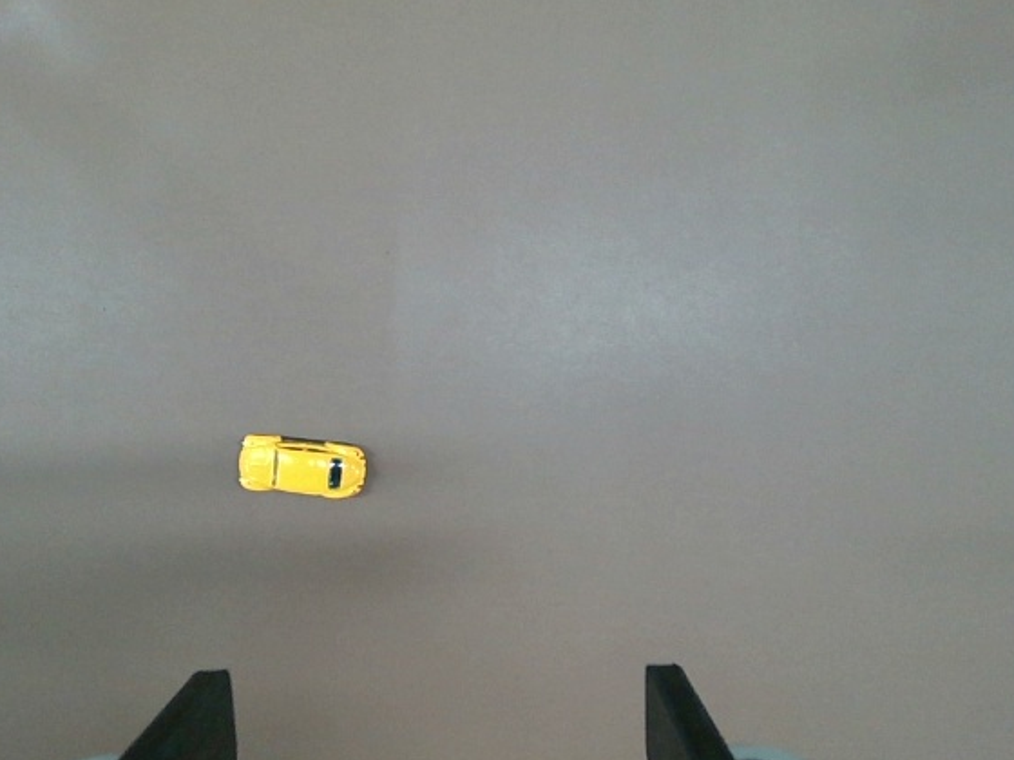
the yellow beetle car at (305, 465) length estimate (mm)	105
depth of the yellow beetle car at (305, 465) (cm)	57.0
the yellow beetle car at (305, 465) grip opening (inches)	1.7
